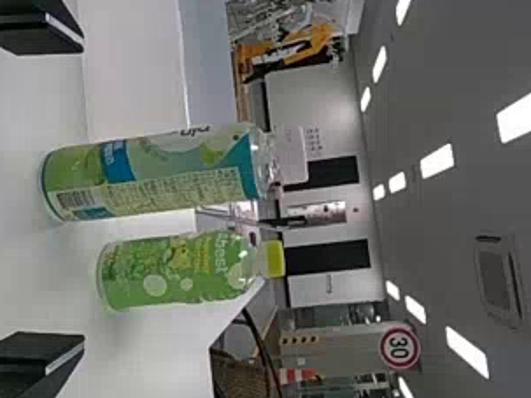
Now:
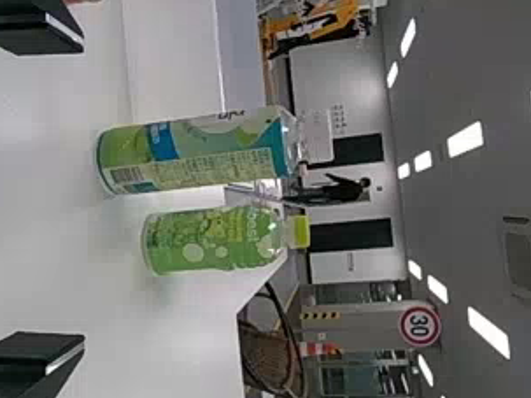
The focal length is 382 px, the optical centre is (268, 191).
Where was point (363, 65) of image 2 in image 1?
[337, 90]
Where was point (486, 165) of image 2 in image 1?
[458, 186]
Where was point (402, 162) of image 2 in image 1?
[377, 183]
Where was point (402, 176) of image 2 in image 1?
[377, 197]
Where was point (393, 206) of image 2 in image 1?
[370, 227]
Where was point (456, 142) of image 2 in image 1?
[428, 164]
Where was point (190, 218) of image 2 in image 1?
[151, 246]
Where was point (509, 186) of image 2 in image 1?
[480, 206]
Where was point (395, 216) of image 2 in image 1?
[372, 237]
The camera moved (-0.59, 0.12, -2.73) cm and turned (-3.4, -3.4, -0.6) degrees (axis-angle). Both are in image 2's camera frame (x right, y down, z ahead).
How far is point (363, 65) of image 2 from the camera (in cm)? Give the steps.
Same point in image 1: (337, 90)
Lens distortion: small
Without the rotation = (337, 90) rotated by (3.4, 3.4, 0.6) degrees = (363, 65)
Shift in x = 363 − 363 = 0 px, too small to triangulate
Depth by eye ≈ 625.6 cm
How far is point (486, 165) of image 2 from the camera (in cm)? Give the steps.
Same point in image 1: (458, 186)
Lens distortion: small
Without the rotation = (458, 186) rotated by (3.4, 3.4, 0.6) degrees = (488, 165)
Shift in x = 488 − 486 = 2 px, too small to triangulate
Depth by eye ≈ 335.7 cm
